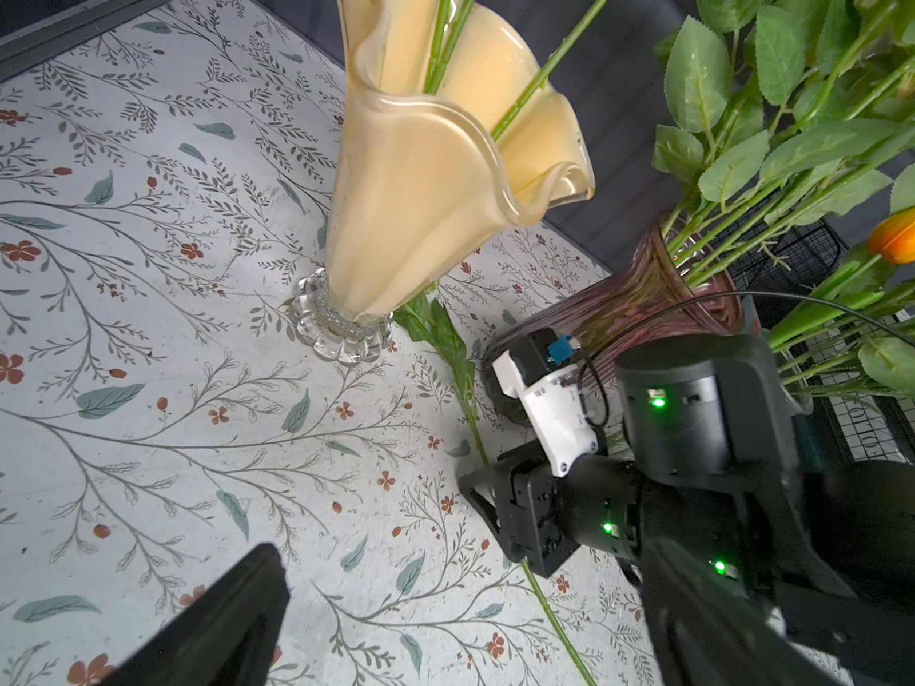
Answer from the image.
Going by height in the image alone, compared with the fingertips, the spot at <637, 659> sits lower.
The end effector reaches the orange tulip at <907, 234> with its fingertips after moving 13.5 inches to the right, 1.0 inches up and 9.2 inches forward.
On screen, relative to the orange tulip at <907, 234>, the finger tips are lower.
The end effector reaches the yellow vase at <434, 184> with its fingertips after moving 0.4 inches to the left, 2.7 inches up and 4.8 inches forward.
